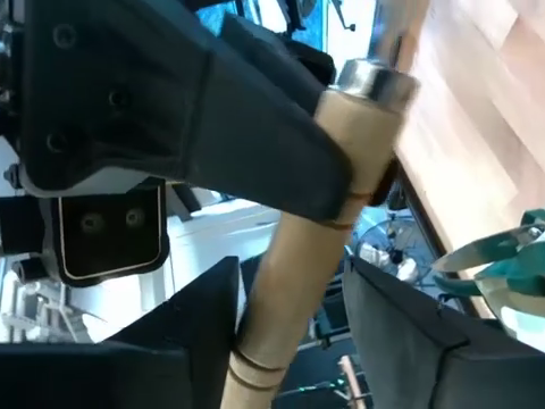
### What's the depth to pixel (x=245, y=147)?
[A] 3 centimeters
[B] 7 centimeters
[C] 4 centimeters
B

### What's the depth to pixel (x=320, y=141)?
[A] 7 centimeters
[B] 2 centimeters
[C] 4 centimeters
A

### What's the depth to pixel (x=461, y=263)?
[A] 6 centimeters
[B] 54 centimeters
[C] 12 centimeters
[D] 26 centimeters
D

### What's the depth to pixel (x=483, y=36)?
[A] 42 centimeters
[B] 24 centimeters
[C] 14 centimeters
A

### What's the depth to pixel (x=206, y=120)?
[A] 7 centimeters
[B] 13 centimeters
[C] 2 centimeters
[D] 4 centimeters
A

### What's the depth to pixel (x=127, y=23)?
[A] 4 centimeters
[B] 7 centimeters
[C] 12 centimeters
B

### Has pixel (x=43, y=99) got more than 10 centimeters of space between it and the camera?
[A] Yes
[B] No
B

